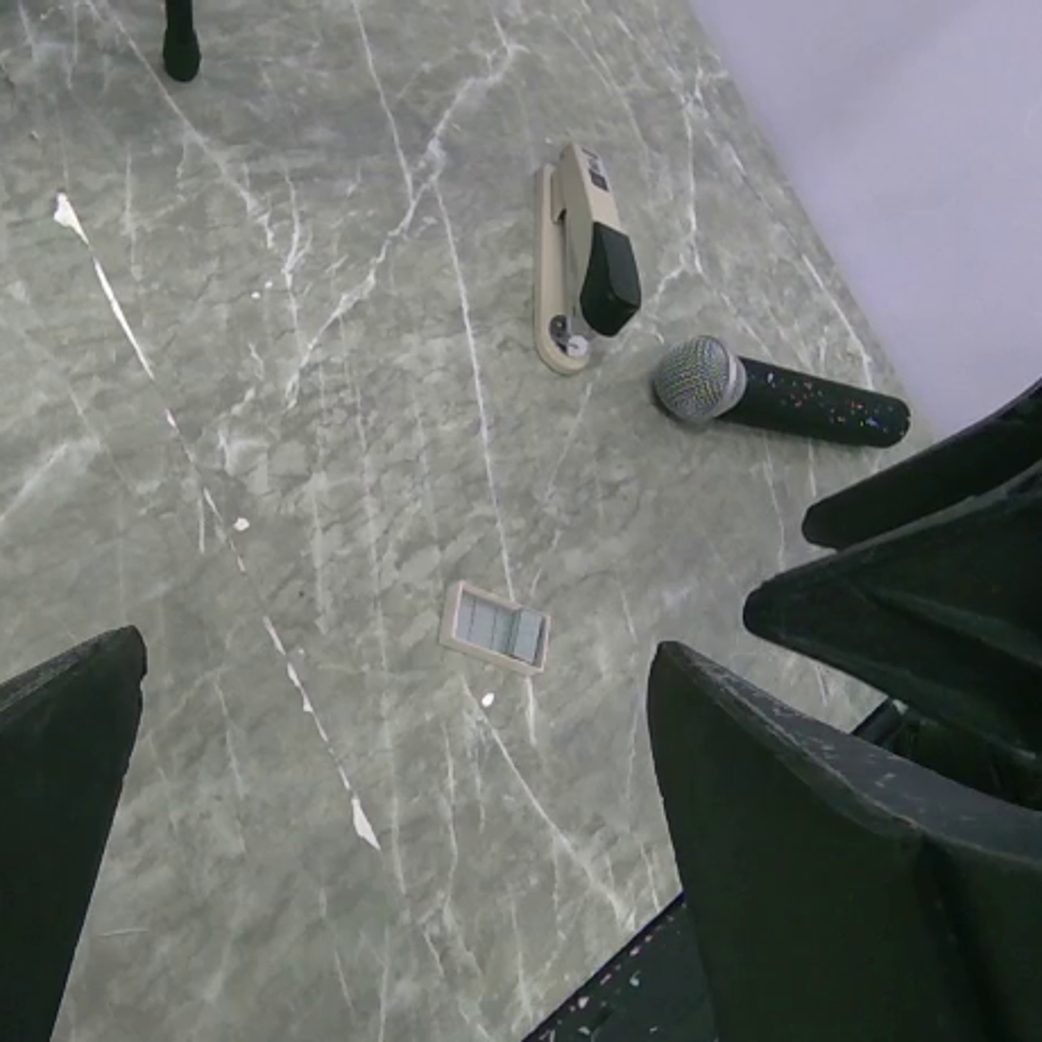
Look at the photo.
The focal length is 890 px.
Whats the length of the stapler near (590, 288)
It's 13.7 centimeters long.
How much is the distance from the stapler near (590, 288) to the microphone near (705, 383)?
It comes to 9.3 centimeters.
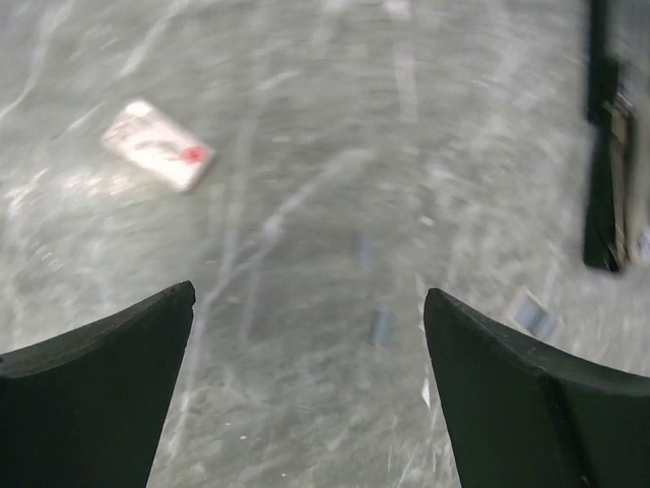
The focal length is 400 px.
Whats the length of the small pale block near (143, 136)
It's 5.6 centimeters long.
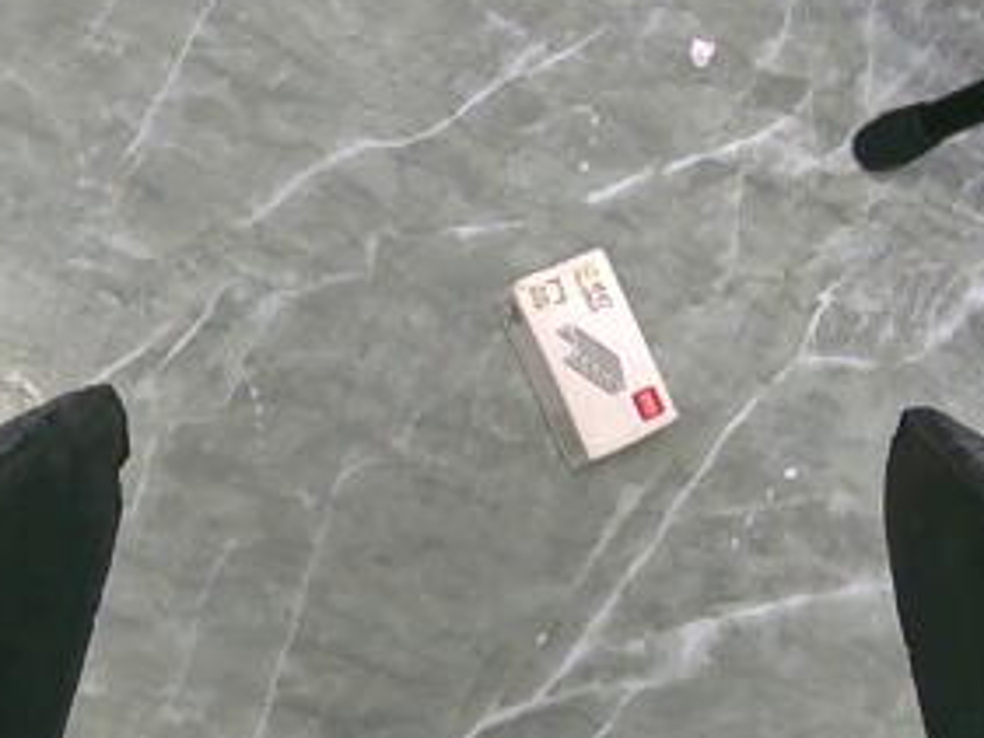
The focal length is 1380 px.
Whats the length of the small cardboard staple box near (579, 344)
It's 5.3 centimeters long.
